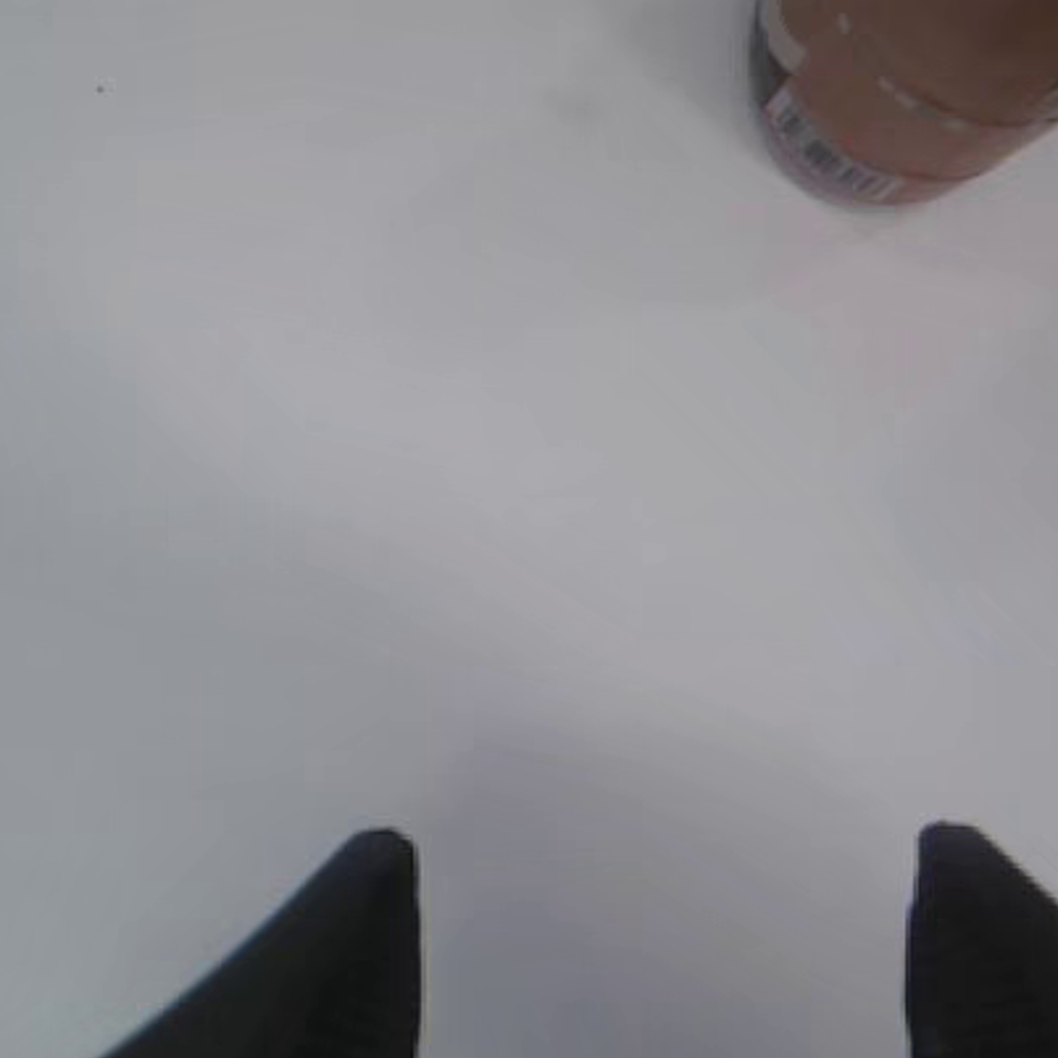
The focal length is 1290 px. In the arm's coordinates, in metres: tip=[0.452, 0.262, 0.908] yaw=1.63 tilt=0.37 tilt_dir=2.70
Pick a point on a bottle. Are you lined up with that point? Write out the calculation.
Bottle: pixel (890, 96)
Going straight down, the gripper lands at: (527, 712)
Offset right in the image ≈ 0.052 m
Offset up in the image ≈ 0.105 m
Image right, in the arm's axes = (cos(yaw), sin(yaw)) = (cos(1.63), sin(1.63)) = (-0.059, 0.998)
Image up, in the arm's axes = (-sin(yaw), cos(yaw)) = (-0.998, -0.059)
Move = offset right · image right + offset up · image up = 0.052 · (-0.059, 0.998) + 0.105 · (-0.998, -0.059) = (-0.108, 0.046) m
New position = tip + move = (0.452, 0.262) + (-0.108, 0.046) = (0.344, 0.308) m
Length of the move = √((-0.108)² + 0.046²) = 0.117 m
Lined up (within 0.02 m)? 0.117 ≥ 0.02, so no
